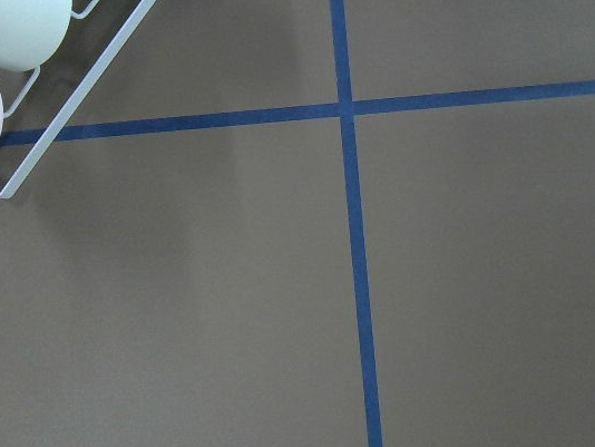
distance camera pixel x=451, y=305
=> The distance from the camera to pixel x=451, y=305 is 0.364 meters.
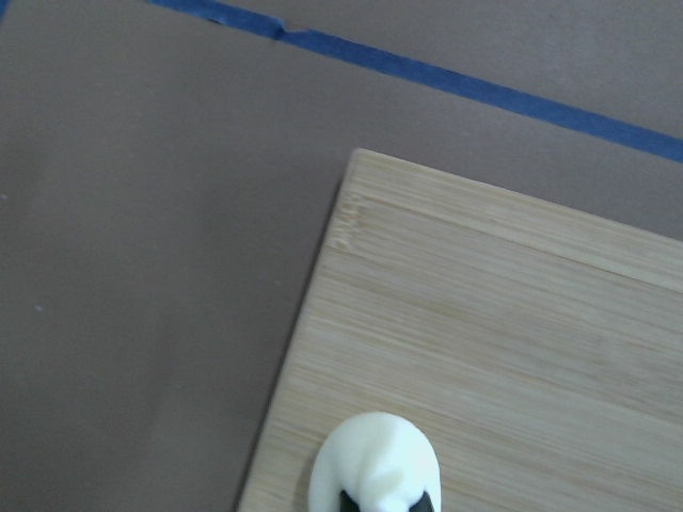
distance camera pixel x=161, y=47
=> The distance from the camera to pixel x=161, y=47 is 0.219 meters.
